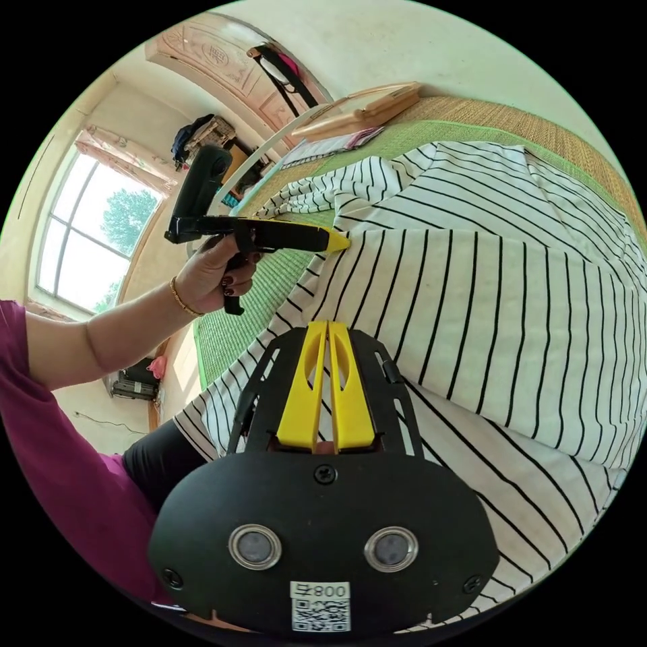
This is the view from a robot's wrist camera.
The spot at column 433, row 273 is how far from the spot at column 363, row 170 (millimetres)? Roughly is fine. Answer: around 203 mm
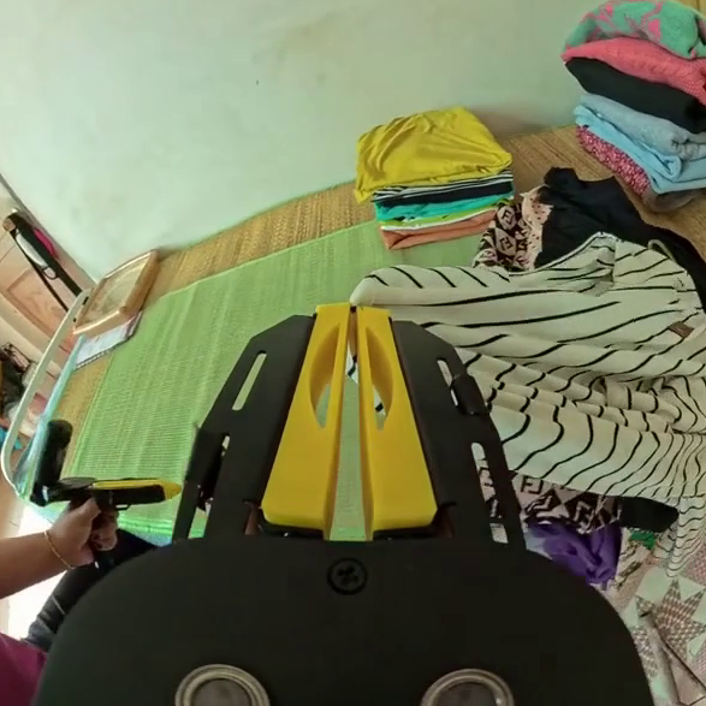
The spot at column 241, row 466 is how far from the spot at column 96, row 284 (millimetres)? Roughly is fine. Answer: around 1551 mm
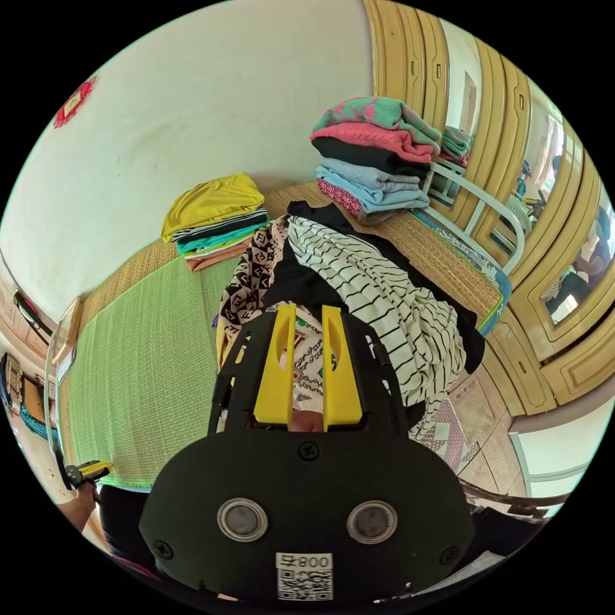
The spot at column 270, row 236 is how far from the spot at column 435, row 344 (millimetres)? Roughly is fine. Answer: around 452 mm
